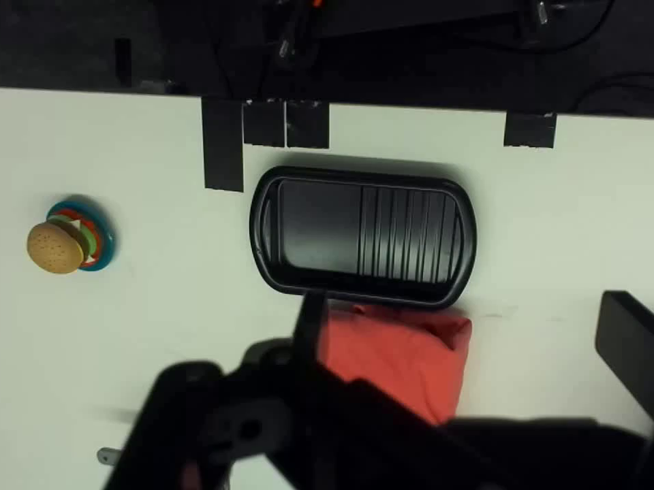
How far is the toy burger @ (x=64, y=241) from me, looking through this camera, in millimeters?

621

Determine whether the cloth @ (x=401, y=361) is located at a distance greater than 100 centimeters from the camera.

No.

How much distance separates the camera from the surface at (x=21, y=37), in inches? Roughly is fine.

61

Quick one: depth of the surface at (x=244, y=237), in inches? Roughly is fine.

25

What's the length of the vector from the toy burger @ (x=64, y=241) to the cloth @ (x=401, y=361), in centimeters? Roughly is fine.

42

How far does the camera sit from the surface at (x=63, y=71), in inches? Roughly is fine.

60

